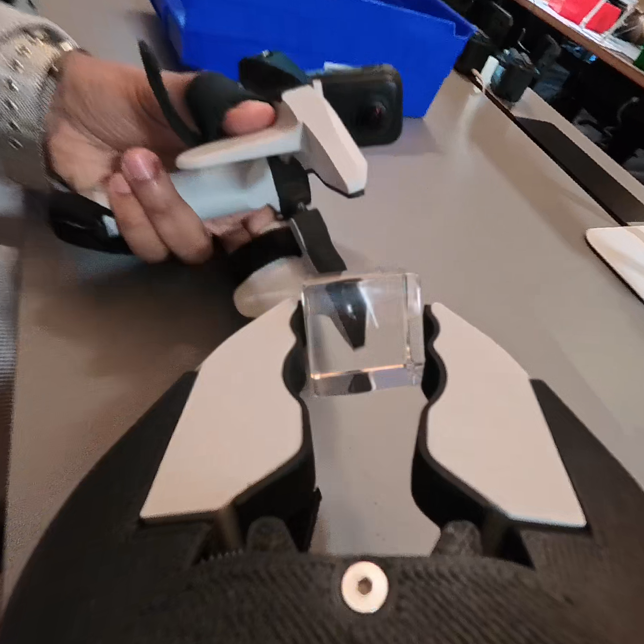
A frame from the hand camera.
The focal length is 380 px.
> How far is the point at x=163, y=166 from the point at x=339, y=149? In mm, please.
100
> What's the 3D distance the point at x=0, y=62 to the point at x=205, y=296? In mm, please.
129
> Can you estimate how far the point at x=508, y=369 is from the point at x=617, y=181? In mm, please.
630
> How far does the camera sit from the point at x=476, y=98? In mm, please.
576
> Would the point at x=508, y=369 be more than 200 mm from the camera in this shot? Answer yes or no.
No
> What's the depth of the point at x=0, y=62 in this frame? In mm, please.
182
